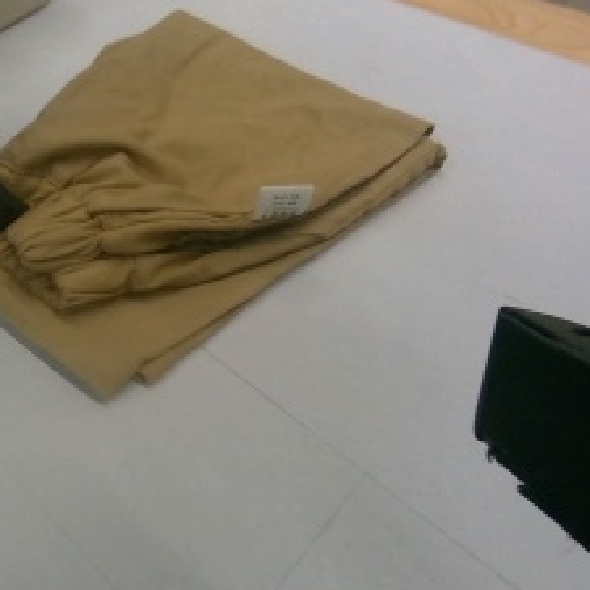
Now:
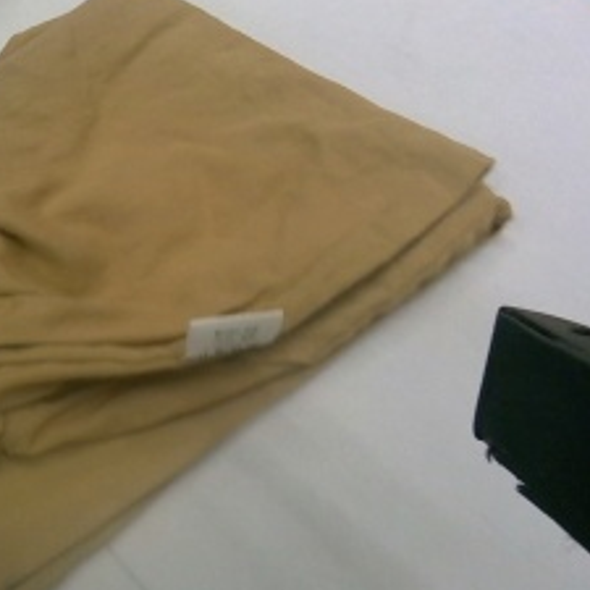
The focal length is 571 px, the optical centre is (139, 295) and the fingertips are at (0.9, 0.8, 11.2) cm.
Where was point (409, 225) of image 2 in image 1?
[384, 157]
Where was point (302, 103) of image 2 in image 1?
[306, 93]
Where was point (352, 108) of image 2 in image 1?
[339, 96]
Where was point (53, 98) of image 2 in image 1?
[141, 82]
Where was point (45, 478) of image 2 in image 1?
[157, 306]
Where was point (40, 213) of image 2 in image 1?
[145, 145]
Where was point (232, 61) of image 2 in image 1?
[256, 67]
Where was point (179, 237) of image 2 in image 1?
[232, 168]
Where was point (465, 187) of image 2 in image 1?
[417, 138]
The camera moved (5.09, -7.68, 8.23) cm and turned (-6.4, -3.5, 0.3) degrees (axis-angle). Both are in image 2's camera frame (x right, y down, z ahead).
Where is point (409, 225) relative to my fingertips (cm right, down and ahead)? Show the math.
Match in image 1: (384, 157)
Lens distortion: small
With the camera's turn undone = (384, 157) rotated by (6.4, 3.5, -0.3) degrees = (435, 81)
Shift in y = 81 - 225 = -144 px
Pixels from centre = 81 - 295 = -214 px
Depth = (focal length * move down - pixels from centre * move ahead) / shift = (571 * (-7.68) - (-214) * 8.23) / (-144) = (-4385.28 - (-1761.22)) / (-144) = -2624.06 / (-144) = 18.2 cm
Right of the camera = (x - centre x) * depth / focal length = (409 - 139) * 18.2 / 571 = 8.6 cm
Down from the camera = (y - centre y) * depth / focal length = (225 - 295) * 18.2 / 571 = -2.2 cm
Offset = (right, down, depth) - fingertips = (8.6, -2.2, 18.2) - (0.9, 0.8, 11.2) = (7.7, -3.0, 7.0) cm
Is that point where the fingertips would close? no
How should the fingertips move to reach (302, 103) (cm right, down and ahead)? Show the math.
Match in image 1: (306, 93)
Lens distortion: small
With the camera's turn undone = (306, 93) rotated by (6.4, 3.5, -0.3) degrees = (353, 12)
Shift in y = 12 - 103 = -91 px
Pixels from centre = 12 - 295 = -283 px
Depth = (focal length * move down - pixels from centre * move ahead) / shift = (571 * (-7.68) - (-283) * 8.23) / (-91) = (-4385.28 - (-2329.09)) / (-91) = -2056.19 / (-91) = 22.6 cm
Right of the camera = (x - centre x) * depth / focal length = (302 - 139) * 22.6 / 571 = 6.5 cm
Down from the camera = (y - centre y) * depth / focal length = (103 - 295) * 22.6 / 571 = -7.6 cm
Offset = (right, down, depth) - fingertips = (6.5, -7.6, 22.6) - (0.9, 0.8, 11.2) = (5.6, -8.4, 11.4) cm
Is that point where the fingertips would close? no
